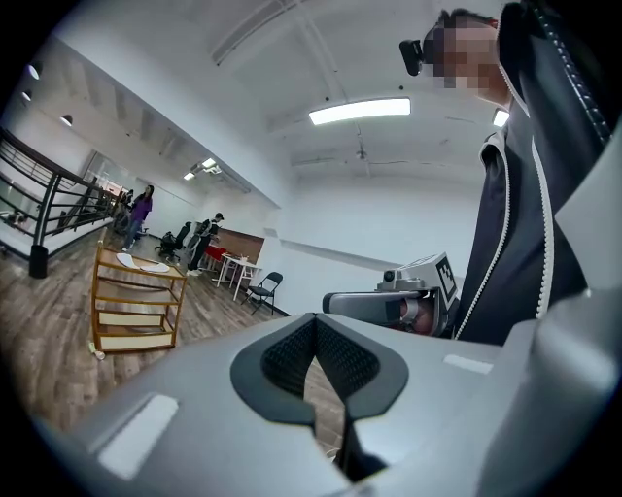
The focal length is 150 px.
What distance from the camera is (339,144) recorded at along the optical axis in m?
2.343

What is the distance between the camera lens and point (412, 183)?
223.7cm

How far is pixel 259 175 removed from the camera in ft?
8.160

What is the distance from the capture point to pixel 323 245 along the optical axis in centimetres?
264.4

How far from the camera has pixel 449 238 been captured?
70.23 inches

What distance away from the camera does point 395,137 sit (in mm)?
1792

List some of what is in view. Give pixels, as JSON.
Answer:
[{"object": "rack", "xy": [135, 301]}]

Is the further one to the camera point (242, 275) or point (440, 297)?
point (242, 275)

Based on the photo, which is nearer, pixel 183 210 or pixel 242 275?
pixel 242 275

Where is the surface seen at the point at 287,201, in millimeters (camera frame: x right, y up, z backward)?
(-594, 981, -3241)

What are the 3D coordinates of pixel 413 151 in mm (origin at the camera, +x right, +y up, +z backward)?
(1633, 1508, -1875)

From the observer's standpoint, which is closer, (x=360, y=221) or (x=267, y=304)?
(x=360, y=221)

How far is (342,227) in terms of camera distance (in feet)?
8.473

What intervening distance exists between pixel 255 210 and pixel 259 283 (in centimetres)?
214.8

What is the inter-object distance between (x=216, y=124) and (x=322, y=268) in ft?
9.624

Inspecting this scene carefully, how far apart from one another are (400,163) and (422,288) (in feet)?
9.133

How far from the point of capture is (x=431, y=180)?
2105 mm

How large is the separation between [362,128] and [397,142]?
0.595 m
